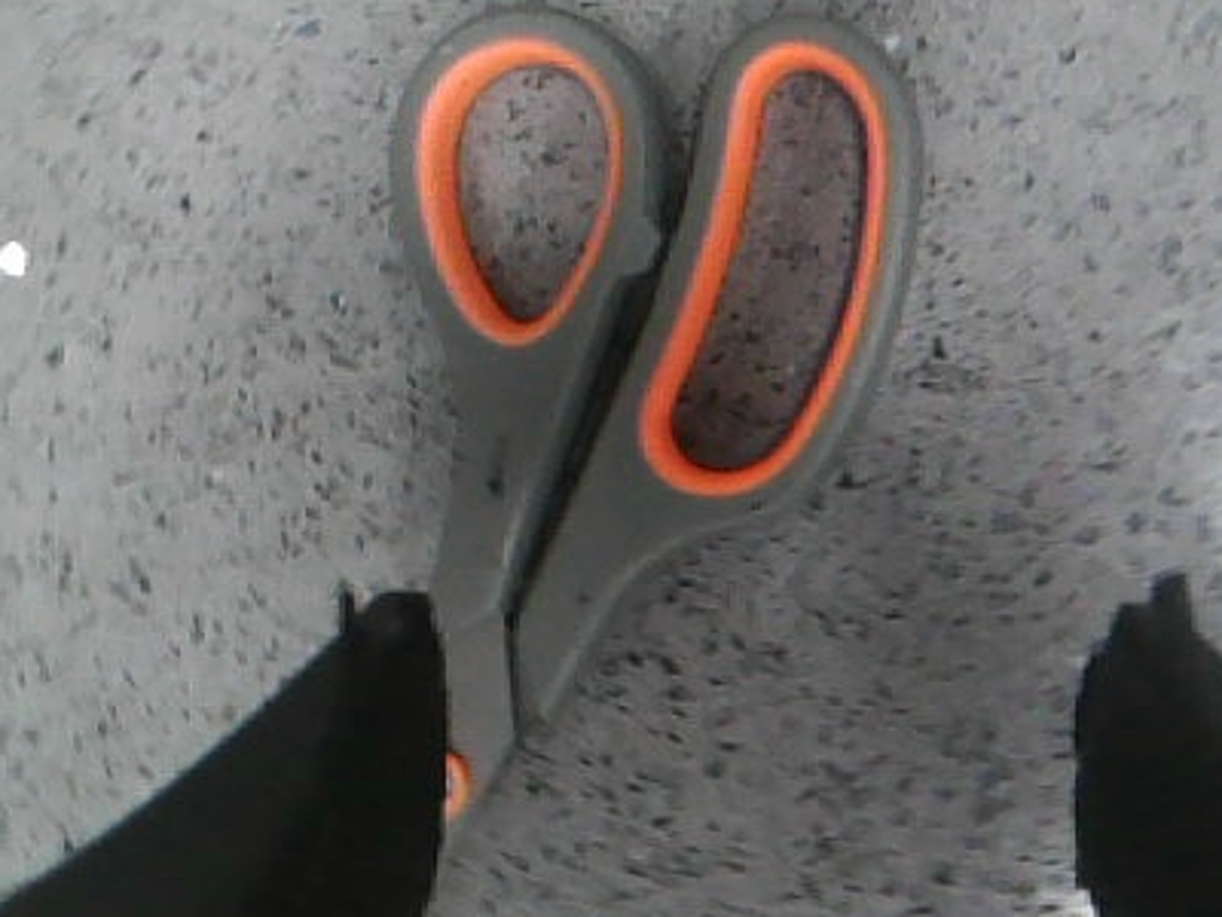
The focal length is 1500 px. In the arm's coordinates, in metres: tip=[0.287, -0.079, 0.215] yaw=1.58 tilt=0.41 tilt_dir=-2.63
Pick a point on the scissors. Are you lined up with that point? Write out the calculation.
Scissors: pixel (575, 484)
Spot straight below the gripper: (894, 511)
Offset right in the image ≈ -0.044 m
Offset up in the image ≈ 0.002 m
Image right, in the arm's axes = (cos(yaw), sin(yaw)) = (cos(1.58), sin(1.58)) = (-0.009, 1.000)
Image up, in the arm's axes = (-sin(yaw), cos(yaw)) = (-1.000, -0.009)
Move = offset right × image right + offset up × image up = -0.044 × (-0.009, 1.000) + 0.002 × (-1.000, -0.009) = (-0.002, -0.044) m
Goal = tip + move = (0.287, -0.079) + (-0.002, -0.044) = (0.285, -0.123) m
Length of the move = √((-0.002)² + (-0.044)²) = 0.044 m
Lined up (within 0.02 m)? 0.044 ≥ 0.02, so no
